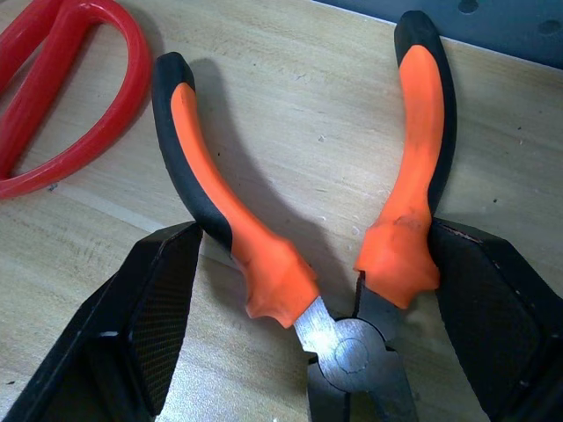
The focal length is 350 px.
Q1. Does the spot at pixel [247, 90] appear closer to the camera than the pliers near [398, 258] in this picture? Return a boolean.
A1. False

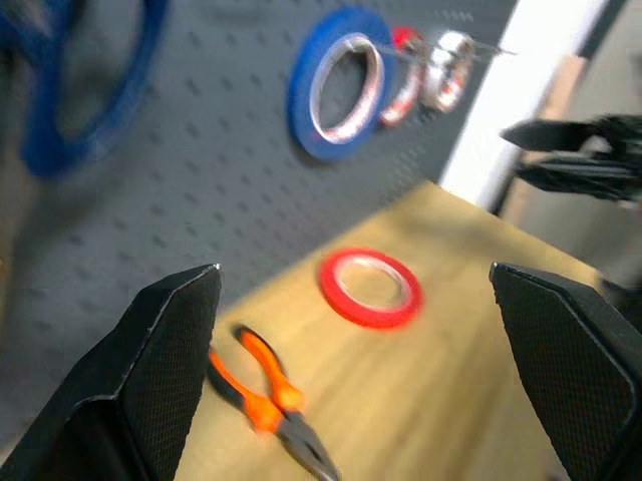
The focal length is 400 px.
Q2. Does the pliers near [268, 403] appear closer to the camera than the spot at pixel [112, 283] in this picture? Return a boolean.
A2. False

